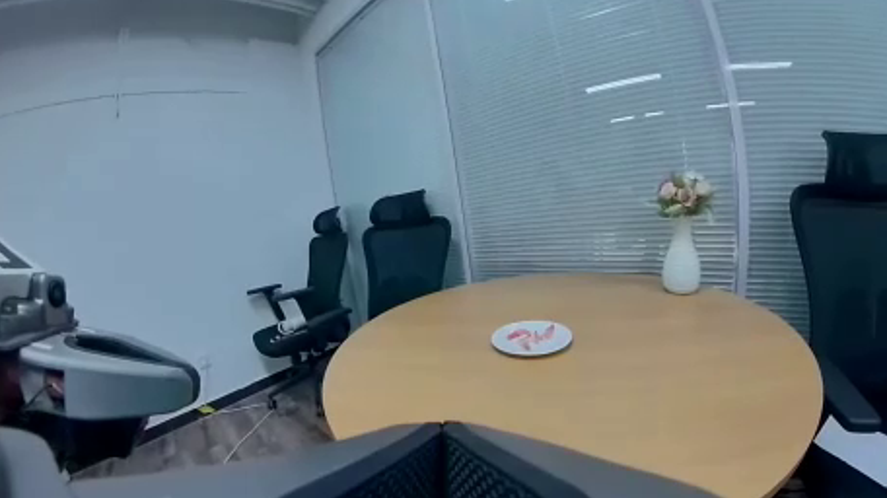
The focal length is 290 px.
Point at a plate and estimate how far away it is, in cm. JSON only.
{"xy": [532, 339], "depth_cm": 54.4}
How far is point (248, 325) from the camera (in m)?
1.790
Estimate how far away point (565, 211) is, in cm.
104.6
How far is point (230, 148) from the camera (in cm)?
163.6
